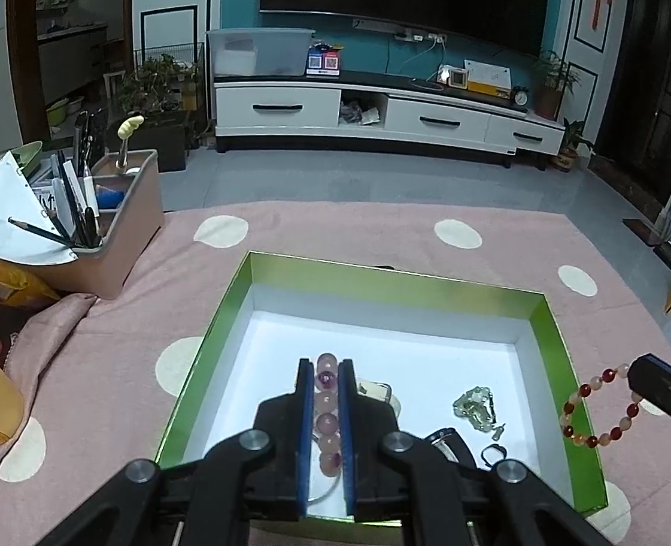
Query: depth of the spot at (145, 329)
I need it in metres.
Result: Roughly 0.32 m
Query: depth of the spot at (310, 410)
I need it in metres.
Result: Roughly 0.10 m
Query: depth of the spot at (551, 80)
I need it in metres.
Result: Roughly 1.85 m
